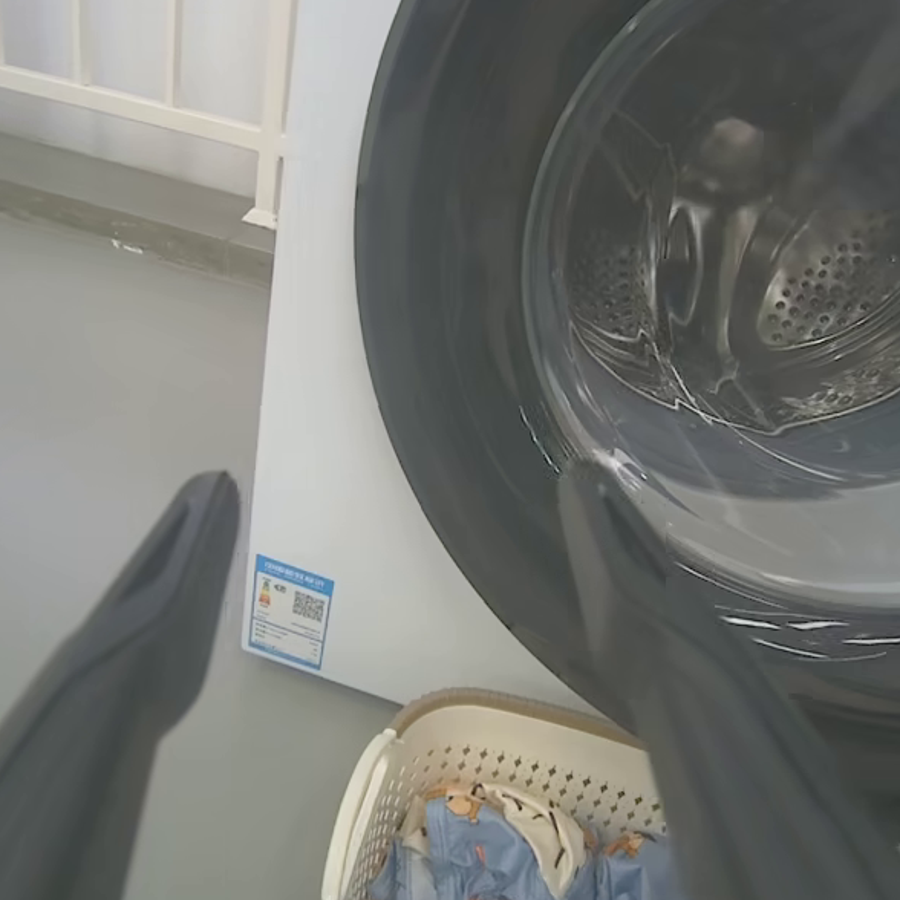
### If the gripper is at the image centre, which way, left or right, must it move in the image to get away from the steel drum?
left

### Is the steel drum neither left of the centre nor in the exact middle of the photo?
yes

